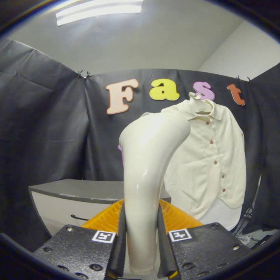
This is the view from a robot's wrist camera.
<question>Which is at a greater distance from the camera, the cream-white garment steamer @ (145, 163) or the grey-topped white cabinet @ (74, 194)?</question>
<answer>Looks like the grey-topped white cabinet.</answer>
<question>I'd like the distance from the camera to the cream button-up shirt @ (214, 163). Give it in cm.</question>
<answer>Close to 46.0 centimetres.</answer>
<question>Depth estimate for the spot at pixel (105, 80), please. Give it in cm.</question>
<answer>The camera is 96.4 centimetres from the spot at pixel (105, 80).</answer>
<question>Please report the distance between the lens and the spot at pixel (236, 94). Give it in cm.</question>
<answer>I'd say 87.5 centimetres.</answer>
<question>Which is nearer to us in this shot, the spot at pixel (95, 196) or the spot at pixel (231, 150)?</question>
<answer>The spot at pixel (95, 196) is closest.</answer>
<question>Quick one: depth of the spot at pixel (151, 67)? Give it in cm.</question>
<answer>Its depth is about 207.3 centimetres.</answer>
<question>The spot at pixel (232, 84) — depth? Give it in cm.</question>
<answer>The depth is 90.9 centimetres.</answer>
<question>What is the distance between the camera and the spot at pixel (170, 87)? Give it in cm.</question>
<answer>The spot at pixel (170, 87) sits about 92.4 centimetres away.</answer>
